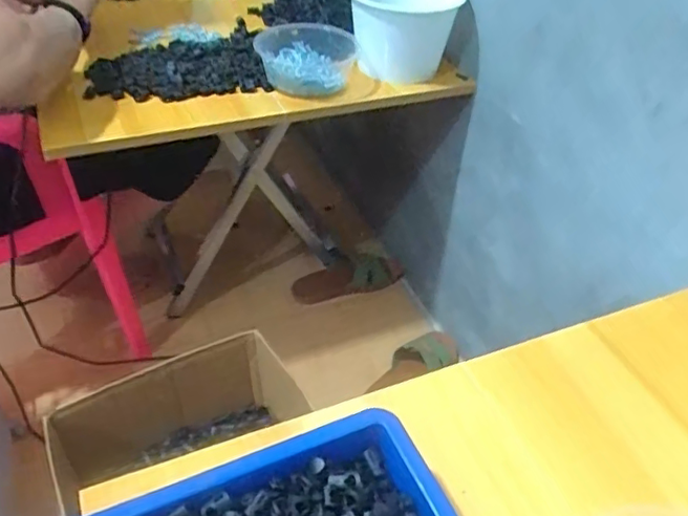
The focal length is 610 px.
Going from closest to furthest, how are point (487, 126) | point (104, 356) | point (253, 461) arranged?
point (253, 461) → point (487, 126) → point (104, 356)

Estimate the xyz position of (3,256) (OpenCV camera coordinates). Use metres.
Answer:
(-0.483, -0.002, 0.860)

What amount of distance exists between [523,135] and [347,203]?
0.638m

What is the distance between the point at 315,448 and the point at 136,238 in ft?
3.632

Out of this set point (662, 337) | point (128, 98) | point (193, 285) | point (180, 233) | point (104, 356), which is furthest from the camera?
point (180, 233)

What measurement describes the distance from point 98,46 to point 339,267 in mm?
612

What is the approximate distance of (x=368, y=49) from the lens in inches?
36.02

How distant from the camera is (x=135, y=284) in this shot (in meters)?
1.461

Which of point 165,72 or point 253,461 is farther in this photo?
point 165,72

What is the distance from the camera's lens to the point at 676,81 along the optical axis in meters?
0.598

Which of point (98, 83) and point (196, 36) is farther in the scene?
point (196, 36)

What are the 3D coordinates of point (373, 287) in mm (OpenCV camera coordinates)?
(63, 63, 1268)

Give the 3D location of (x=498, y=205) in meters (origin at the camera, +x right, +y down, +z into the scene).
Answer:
(0.242, -0.083, 0.948)

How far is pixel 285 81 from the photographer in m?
0.842

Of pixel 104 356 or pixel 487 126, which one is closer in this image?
pixel 487 126

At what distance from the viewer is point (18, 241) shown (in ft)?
2.793

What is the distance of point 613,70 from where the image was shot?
677 millimetres

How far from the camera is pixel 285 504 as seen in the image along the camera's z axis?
0.358 m

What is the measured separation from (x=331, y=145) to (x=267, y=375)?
0.620 meters

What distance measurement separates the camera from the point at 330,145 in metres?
1.328

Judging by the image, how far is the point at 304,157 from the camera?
1.337 metres

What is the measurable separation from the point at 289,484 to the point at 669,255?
1.659 feet

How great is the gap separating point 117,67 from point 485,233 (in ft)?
2.000
